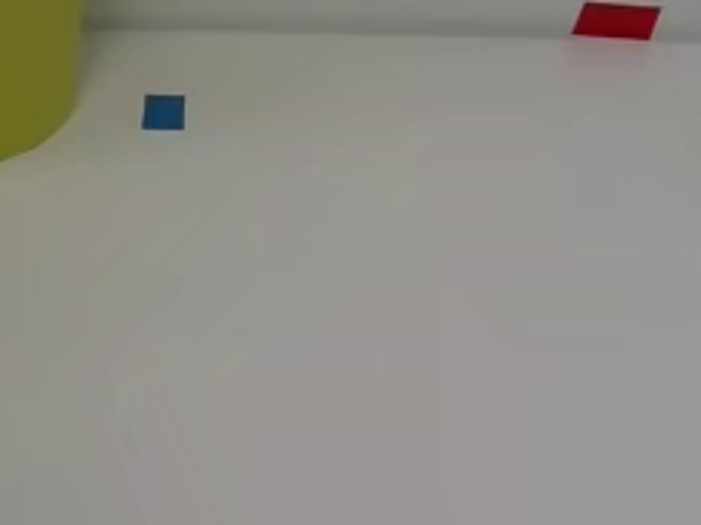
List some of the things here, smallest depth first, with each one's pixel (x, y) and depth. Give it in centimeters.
- blue square: [160, 111], 51.8 cm
- red tape piece: [618, 21], 60.9 cm

